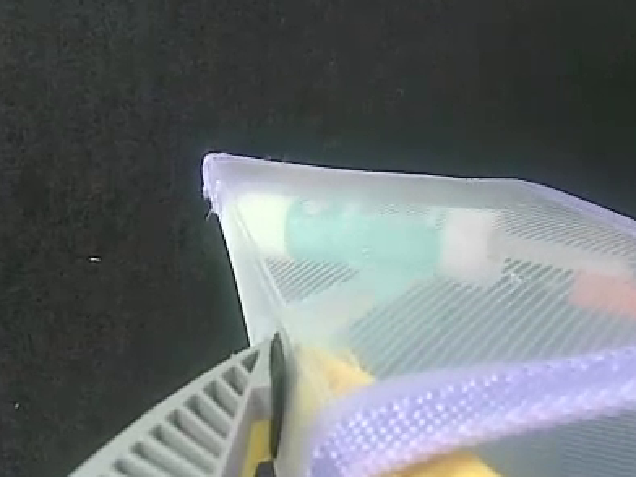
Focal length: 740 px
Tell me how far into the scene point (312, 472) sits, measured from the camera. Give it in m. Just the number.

0.099

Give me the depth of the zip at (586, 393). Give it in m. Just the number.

0.104

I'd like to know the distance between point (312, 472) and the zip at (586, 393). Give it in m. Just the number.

0.041

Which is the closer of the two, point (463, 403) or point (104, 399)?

point (463, 403)

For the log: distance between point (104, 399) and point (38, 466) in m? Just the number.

0.033

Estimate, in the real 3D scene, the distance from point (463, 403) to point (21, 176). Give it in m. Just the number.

0.231

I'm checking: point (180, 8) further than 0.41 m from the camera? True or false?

False

